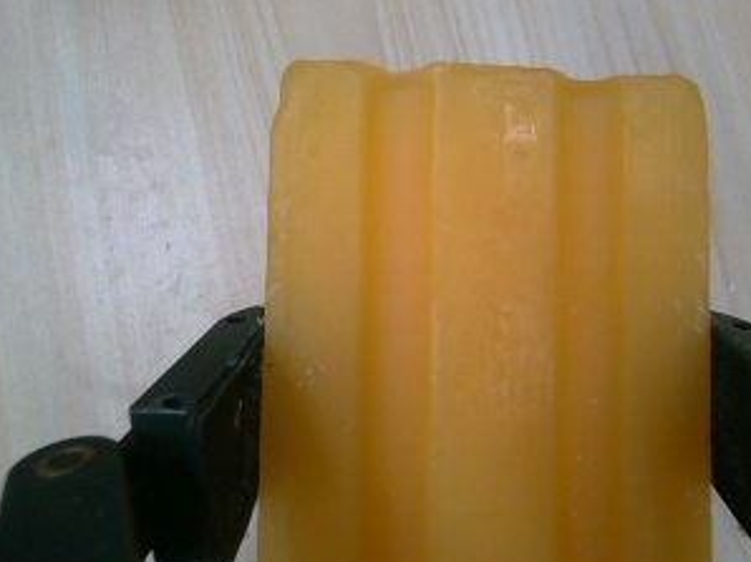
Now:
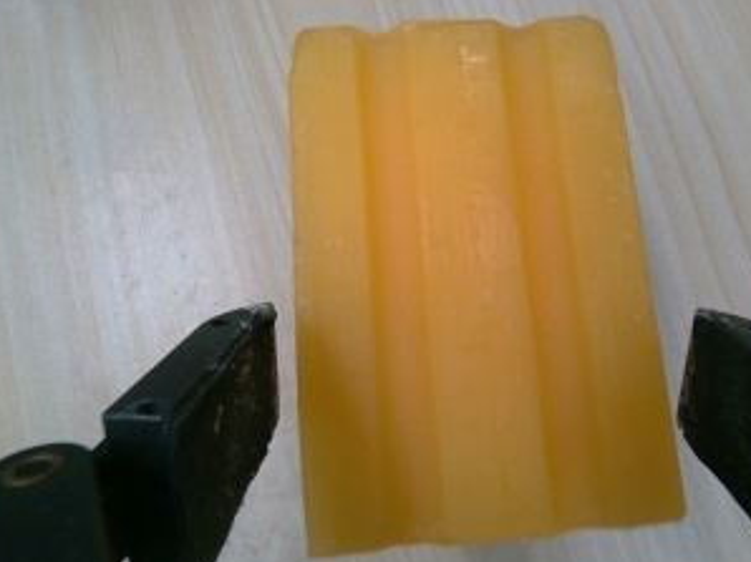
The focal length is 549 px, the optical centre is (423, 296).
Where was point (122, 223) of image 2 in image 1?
[107, 208]
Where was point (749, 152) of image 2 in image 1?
[735, 177]
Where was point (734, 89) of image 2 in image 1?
[727, 112]
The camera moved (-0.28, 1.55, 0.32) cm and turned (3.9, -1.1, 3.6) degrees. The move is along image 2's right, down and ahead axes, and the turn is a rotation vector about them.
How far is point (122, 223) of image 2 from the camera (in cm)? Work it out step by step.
In image 1: (107, 208)
Lens distortion: small
Without the rotation = (107, 208) rotated by (-3.9, 1.1, -3.6) degrees = (119, 266)
Shift in y = 266 - 223 = 43 px
Pixels from centre = 266 - 296 = -30 px
Depth = (focal length × move down - pixels from centre × move ahead) / shift = (549 × 1.55 - (-30) × 0.32) / 43 = (850.95 - (-9.6)) / 43 = 860.55 / 43 = 20.0 cm
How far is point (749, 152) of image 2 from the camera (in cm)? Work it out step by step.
In image 1: (735, 177)
Lens distortion: small
Without the rotation = (735, 177) rotated by (-3.9, 1.1, -3.6) degrees = (738, 195)
Shift in y = 195 - 152 = 43 px
Pixels from centre = 195 - 296 = -101 px
Depth = (focal length × move down - pixels from centre × move ahead) / shift = (549 × 1.55 - (-101) × 0.32) / 43 = (850.95 - (-32.32)) / 43 = 883.27 / 43 = 20.5 cm
